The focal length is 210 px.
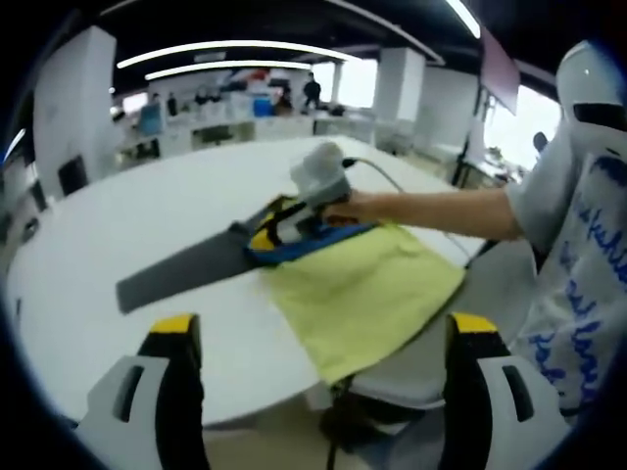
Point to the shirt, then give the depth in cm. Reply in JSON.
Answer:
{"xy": [362, 289], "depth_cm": 34.1}

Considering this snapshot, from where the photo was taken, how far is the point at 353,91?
4564mm

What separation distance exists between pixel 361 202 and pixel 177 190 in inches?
24.06

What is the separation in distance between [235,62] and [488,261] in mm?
6346

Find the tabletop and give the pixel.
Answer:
(118, 245)

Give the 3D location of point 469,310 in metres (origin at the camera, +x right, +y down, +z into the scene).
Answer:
(0.286, 0.157, 0.304)

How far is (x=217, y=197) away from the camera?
55.1 cm

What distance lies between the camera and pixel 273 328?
0.881ft

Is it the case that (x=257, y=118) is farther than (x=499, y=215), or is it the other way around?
(x=257, y=118)

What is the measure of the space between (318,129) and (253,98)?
3.620ft

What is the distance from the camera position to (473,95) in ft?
9.176

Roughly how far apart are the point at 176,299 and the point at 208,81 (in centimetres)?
622.0

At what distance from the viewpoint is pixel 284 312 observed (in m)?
0.290

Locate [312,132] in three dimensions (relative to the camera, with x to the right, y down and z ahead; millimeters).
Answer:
(-123, -1315, 2628)

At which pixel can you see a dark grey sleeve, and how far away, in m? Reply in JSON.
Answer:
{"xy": [181, 274], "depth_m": 0.313}

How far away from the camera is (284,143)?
1.101m

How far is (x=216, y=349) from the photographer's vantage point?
0.224 meters

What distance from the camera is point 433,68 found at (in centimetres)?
319.5

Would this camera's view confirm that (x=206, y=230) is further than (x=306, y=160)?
Yes

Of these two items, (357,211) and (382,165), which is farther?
(382,165)
